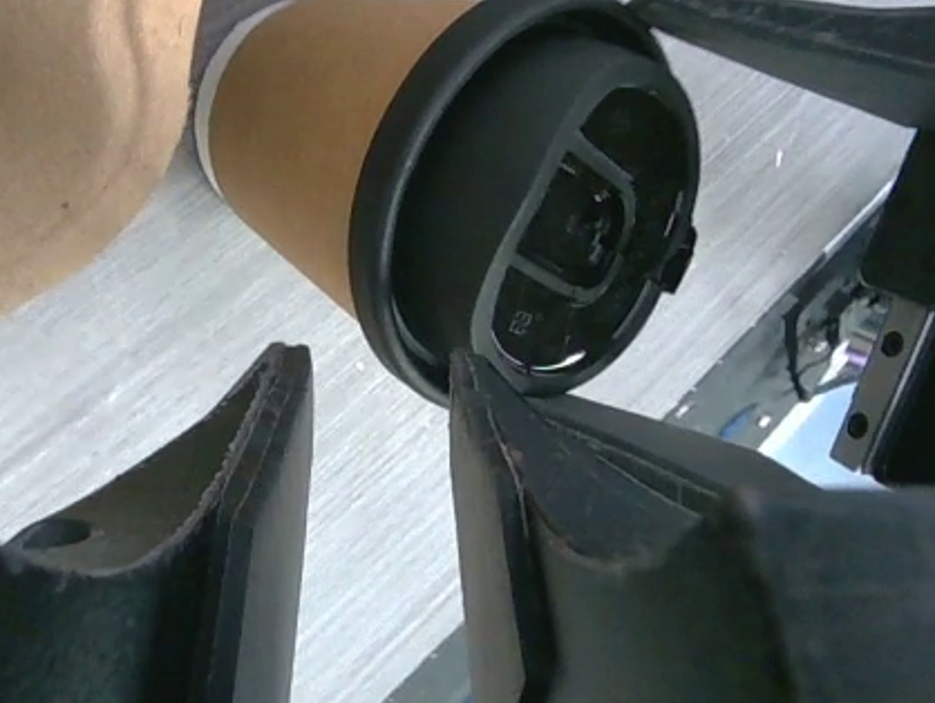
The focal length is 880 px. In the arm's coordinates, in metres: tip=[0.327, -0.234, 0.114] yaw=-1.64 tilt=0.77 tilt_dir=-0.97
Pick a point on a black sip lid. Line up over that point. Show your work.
Black sip lid: at (522, 216)
Where the gripper would land: (136, 195)
Offset right in the image ≈ 0.021 m
Offset up in the image ≈ 0.025 m (measured parallel to the ground, though from here the point appears below the landing spot)
Image right, in the arm's axes = (cos(yaw), sin(yaw)) = (cos(-1.64), sin(-1.64)) = (-0.069, -0.998)
Image up, in the arm's axes = (-sin(yaw), cos(yaw)) = (0.998, -0.069)
Move = offset right · image right + offset up · image up = 0.021 · (-0.069, -0.998) + 0.025 · (0.998, -0.069) = (0.024, -0.023) m
Target = tip + move = (0.327, -0.234) + (0.024, -0.023) = (0.351, -0.257) m
Distance to move = √(0.024² + (-0.023)²) = 0.033 m
Lined up before moving (within 0.02 m)? 0.033 ≥ 0.02, so no
